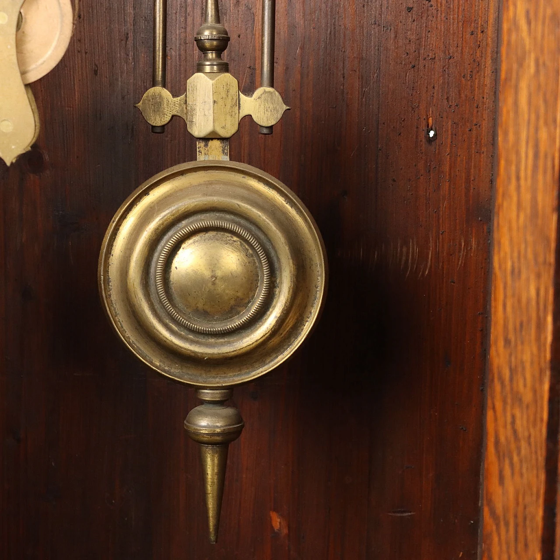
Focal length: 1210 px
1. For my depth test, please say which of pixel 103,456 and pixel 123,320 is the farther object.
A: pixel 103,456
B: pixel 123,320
A
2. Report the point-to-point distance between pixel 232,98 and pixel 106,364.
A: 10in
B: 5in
B
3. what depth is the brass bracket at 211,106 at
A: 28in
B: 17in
B
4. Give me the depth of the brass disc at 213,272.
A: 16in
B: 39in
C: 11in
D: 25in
A
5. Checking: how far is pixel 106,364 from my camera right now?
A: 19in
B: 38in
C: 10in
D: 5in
A
